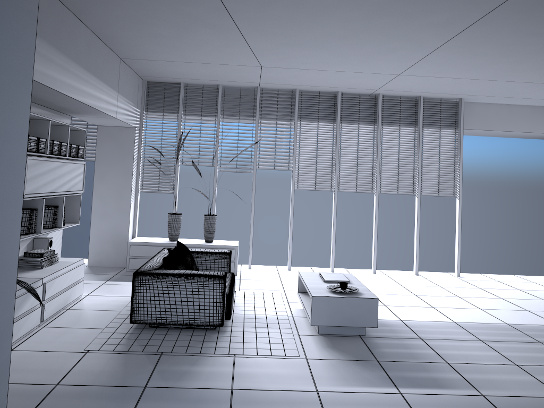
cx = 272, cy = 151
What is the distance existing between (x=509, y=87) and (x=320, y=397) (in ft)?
18.8

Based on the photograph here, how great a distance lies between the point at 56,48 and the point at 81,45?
632 millimetres

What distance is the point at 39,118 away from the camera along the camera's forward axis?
4.91 meters

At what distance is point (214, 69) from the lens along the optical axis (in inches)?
269

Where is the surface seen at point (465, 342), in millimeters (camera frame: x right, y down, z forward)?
(1866, 1845, 4524)

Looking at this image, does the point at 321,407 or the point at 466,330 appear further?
the point at 466,330

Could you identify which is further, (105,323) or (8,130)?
(105,323)

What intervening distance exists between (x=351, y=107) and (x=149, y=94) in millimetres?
3525

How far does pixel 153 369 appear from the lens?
356 cm

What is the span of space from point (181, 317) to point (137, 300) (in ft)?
1.44

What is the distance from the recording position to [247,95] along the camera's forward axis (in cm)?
824

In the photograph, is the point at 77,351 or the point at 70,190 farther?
the point at 70,190

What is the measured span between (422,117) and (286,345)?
510 centimetres

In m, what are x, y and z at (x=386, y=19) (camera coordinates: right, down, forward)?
(1.09, -1.26, 4.45)

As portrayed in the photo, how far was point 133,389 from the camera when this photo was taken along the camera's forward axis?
127 inches

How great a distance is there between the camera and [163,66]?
6789mm

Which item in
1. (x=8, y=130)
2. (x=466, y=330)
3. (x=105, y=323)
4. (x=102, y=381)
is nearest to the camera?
(x=8, y=130)

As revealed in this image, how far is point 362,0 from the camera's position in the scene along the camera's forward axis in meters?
4.03

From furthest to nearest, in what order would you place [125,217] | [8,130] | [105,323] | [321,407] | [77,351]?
[125,217]
[105,323]
[77,351]
[321,407]
[8,130]

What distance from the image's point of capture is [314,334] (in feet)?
15.0

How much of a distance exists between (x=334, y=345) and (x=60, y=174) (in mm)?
3525

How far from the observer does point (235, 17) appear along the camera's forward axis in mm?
4606

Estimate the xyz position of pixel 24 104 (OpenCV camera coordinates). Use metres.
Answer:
(-0.84, -0.16, 1.58)
